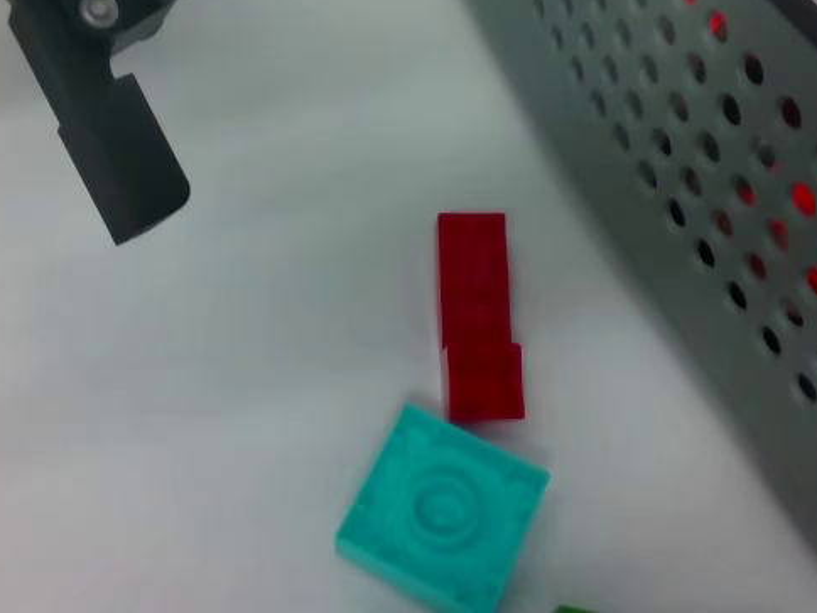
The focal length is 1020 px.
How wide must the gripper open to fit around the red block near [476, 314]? It measures about 15mm.
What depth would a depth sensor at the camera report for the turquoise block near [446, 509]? The turquoise block near [446, 509] sits about 198mm away.
